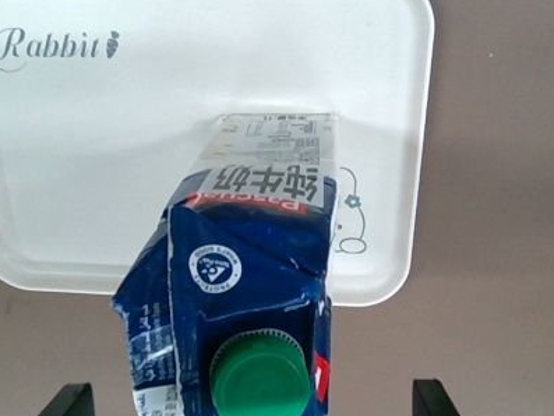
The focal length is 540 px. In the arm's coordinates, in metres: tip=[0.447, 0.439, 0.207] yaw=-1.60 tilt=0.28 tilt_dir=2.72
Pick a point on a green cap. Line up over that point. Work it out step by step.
Green cap: at (260, 373)
Where the gripper would land: (253, 390)
Gap right in the image ~ 0.002 m
Gap up in the image ~ 0.007 m
Image right, in the arm's axes = (cos(yaw), sin(yaw)) = (cos(-1.60), sin(-1.60)) = (-0.029, -1.000)
Image up, in the arm's axes = (-sin(yaw), cos(yaw)) = (1.000, -0.029)
Move = gap right * image right + gap up * image up = 0.002 * (-0.029, -1.000) + 0.007 * (1.000, -0.029) = (0.007, -0.002) m
Goal = tip + move = (0.447, 0.439) + (0.007, -0.002) = (0.454, 0.437) m
Length of the move = sqrt(0.007**2 + (-0.002)**2) = 0.007 m
Lined up already (within 0.02 m)? 0.007 < 0.02, so yes
